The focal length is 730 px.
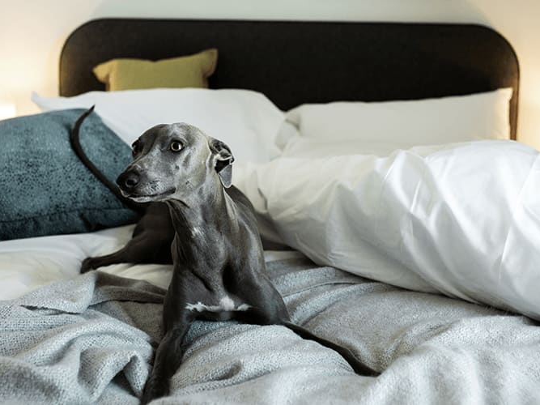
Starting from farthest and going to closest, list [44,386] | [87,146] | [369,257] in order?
[87,146], [369,257], [44,386]

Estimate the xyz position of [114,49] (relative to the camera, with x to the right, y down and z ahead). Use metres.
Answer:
(-0.62, -0.62, 2.96)

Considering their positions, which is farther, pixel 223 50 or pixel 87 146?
pixel 223 50

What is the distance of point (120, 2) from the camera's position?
10.1 feet

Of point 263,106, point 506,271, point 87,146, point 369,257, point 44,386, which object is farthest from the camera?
point 263,106

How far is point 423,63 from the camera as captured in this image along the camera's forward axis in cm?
298

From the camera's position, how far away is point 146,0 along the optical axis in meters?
3.07

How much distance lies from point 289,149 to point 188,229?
1.28m

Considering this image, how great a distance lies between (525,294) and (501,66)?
1.87 metres

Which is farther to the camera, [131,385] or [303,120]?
[303,120]

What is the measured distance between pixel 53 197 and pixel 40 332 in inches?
29.5

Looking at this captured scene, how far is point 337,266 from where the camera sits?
1.70 m

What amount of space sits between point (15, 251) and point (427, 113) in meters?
1.56

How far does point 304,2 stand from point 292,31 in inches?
7.8

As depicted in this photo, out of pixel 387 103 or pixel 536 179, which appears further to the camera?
pixel 387 103

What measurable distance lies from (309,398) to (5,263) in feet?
3.17

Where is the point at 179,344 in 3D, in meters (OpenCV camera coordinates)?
(-0.17, 0.26, 1.37)

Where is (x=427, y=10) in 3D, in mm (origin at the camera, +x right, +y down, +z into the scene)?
(675, -818, 3101)

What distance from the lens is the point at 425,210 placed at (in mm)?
1489

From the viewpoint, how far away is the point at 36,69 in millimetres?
3122

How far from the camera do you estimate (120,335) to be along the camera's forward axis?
1346 millimetres

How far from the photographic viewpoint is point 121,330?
1349 mm

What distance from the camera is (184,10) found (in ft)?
10.1
